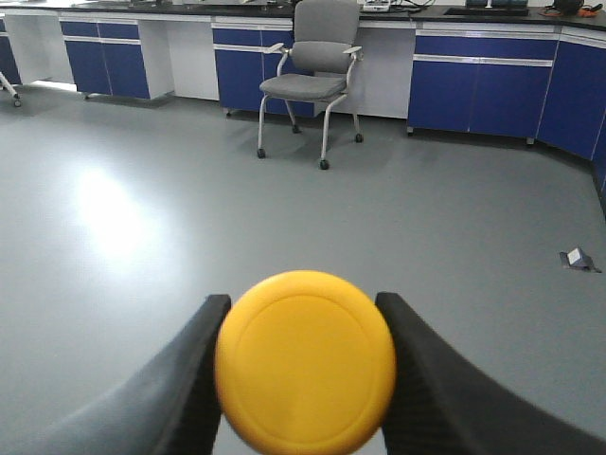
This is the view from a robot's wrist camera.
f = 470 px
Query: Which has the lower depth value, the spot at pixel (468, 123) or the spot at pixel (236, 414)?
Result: The spot at pixel (236, 414)
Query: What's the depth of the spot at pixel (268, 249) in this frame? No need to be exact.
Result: 2.0 meters
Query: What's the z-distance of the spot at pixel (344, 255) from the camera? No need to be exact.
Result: 2.0 meters
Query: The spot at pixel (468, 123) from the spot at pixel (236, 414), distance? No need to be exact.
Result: 3.2 meters
